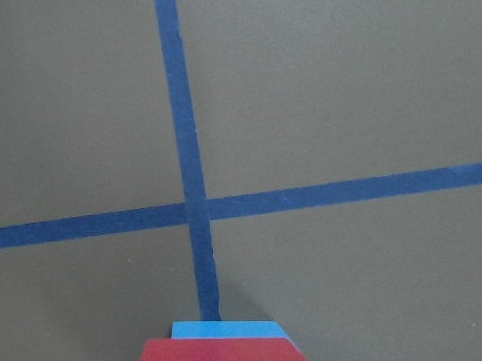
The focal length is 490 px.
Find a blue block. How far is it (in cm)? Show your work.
Position in the image: (184, 328)
Edges: (172, 329), (284, 330)
Apparent size = √((284 − 172)² + (330 − 329)²) = 112 px
True size ≈ 4.9 cm
Depth = focal length × true size / apparent size = 490 × 4.9 / 112 = 21.4 cm
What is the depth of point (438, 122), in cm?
23.0
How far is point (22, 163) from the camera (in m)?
0.228
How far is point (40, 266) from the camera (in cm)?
22.6
